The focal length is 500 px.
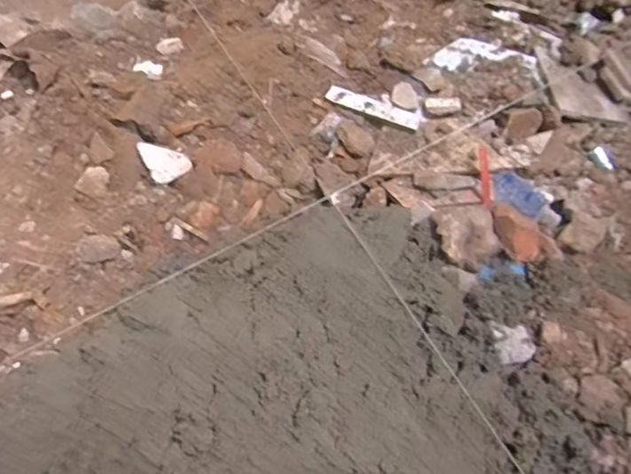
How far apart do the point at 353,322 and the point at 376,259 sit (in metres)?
0.075

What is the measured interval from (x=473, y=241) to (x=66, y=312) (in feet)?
1.530

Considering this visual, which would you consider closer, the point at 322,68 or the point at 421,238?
the point at 421,238

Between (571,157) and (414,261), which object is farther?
(571,157)

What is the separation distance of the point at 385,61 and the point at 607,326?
433 mm

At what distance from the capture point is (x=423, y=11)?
0.785m

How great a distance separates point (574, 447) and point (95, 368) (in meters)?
0.466

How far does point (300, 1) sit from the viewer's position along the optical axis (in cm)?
79.3

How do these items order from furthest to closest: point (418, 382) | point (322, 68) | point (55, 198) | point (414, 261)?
point (322, 68) > point (55, 198) > point (414, 261) > point (418, 382)

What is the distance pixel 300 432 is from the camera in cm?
46.8

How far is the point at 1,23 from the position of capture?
865 millimetres

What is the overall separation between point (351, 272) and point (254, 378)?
148mm

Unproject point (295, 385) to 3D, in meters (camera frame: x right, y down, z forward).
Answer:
(-0.020, 0.144, 0.489)

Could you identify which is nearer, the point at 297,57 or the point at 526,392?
the point at 526,392

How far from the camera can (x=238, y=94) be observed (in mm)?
699

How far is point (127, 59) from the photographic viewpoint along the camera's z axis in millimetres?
746

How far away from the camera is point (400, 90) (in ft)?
2.249

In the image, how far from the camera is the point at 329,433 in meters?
0.468

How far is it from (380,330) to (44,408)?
33.7 cm

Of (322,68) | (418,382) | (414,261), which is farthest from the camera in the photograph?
(322,68)

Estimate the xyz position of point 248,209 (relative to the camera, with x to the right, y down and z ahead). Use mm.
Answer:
(-83, -34, 631)

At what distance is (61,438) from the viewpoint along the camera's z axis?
0.477 m

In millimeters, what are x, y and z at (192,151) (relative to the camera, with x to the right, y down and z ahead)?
(-160, -112, 658)
